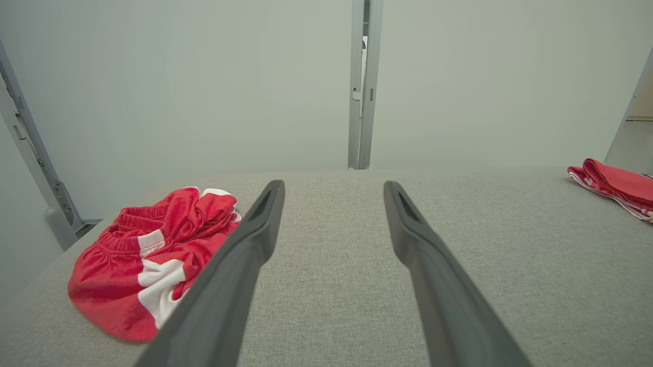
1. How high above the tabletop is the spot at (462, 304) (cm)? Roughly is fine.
~18cm
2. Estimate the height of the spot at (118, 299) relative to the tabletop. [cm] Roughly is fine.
~3cm
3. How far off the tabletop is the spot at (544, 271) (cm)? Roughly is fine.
~0cm
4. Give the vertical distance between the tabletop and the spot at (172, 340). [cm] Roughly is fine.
~18cm
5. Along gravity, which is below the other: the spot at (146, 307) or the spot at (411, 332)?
The spot at (411, 332)
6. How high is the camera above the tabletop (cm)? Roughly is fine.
~23cm
